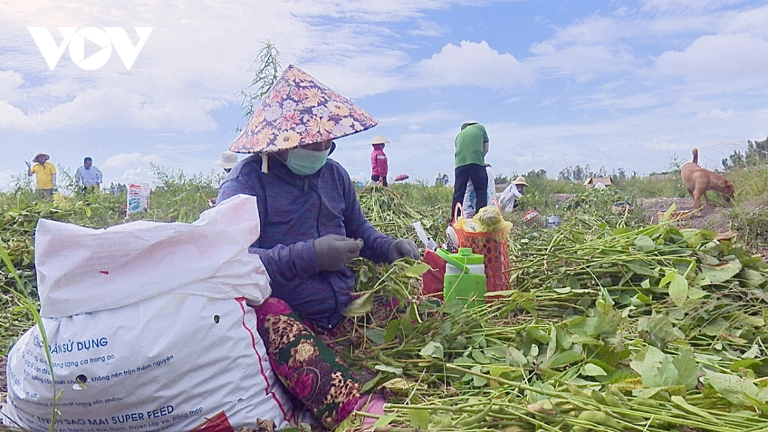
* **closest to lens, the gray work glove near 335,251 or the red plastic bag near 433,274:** gray work glove
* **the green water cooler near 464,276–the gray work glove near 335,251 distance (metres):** 0.6
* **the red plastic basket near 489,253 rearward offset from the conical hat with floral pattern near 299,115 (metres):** 0.4
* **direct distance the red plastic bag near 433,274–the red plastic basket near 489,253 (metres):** 0.2
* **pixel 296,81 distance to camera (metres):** 2.8
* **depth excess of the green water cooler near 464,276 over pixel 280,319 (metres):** 0.5
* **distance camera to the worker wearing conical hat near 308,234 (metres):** 2.7
